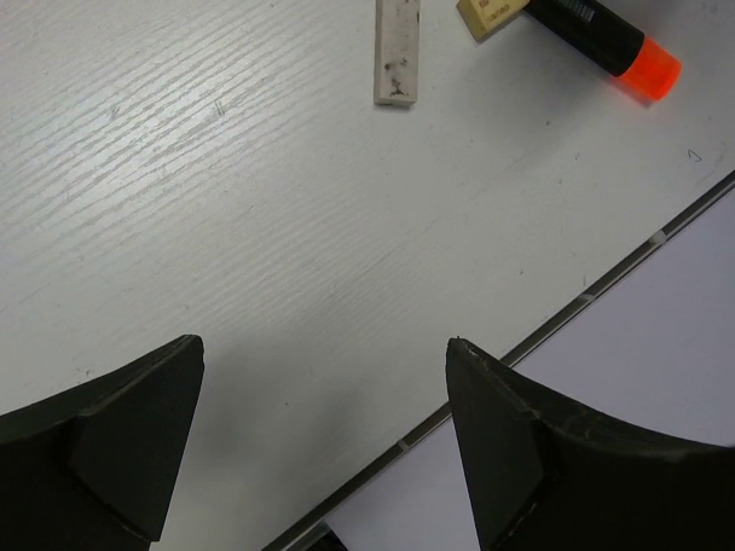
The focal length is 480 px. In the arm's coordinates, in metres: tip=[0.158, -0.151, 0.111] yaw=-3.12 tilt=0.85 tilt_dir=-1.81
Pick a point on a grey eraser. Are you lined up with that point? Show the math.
Grey eraser: at (398, 51)
Going straight down, the gripper lands at: (273, 312)
Offset right in the image ≈ 0.062 m
Offset up in the image ≈ 0.135 m
Image right, in the arm's axes = (cos(yaw), sin(yaw)) = (cos(-3.12), sin(-3.12)) = (-1.000, -0.022)
Image up, in the arm's axes = (-sin(yaw), cos(yaw)) = (0.022, -1.000)
Move = offset right × image right + offset up × image up = 0.062 × (-1.000, -0.022) + 0.135 × (0.022, -1.000) = (-0.059, -0.136) m
Goal = tip + move = (0.158, -0.151) + (-0.059, -0.136) = (0.099, -0.287) m
Distance to move = √((-0.059)² + (-0.136)²) = 0.148 m
Lined up (within 0.02 m)? 0.148 ≥ 0.02, so no
